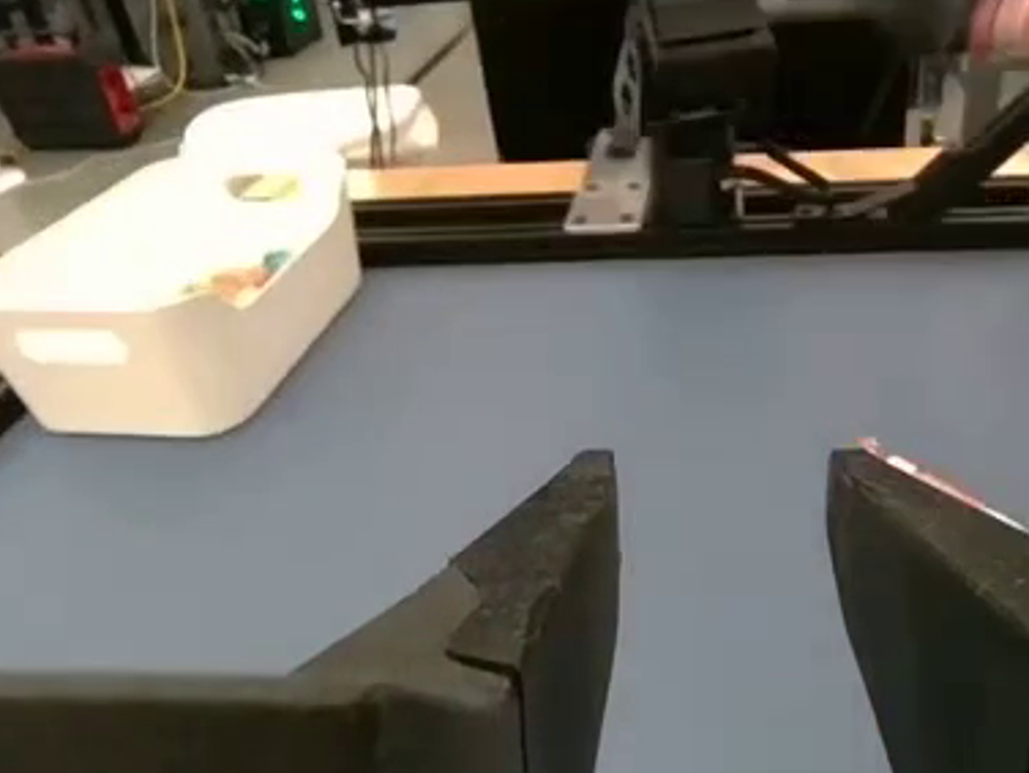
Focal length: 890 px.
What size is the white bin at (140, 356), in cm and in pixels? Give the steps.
Actual size ≈ 19.9 cm
Opposite edges: (23, 399), (345, 200)
Apparent size = √((345 - 23)² + (399 - 200)²) = 379 px
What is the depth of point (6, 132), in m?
3.685
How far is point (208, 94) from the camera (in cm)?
405.3
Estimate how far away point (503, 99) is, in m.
1.513
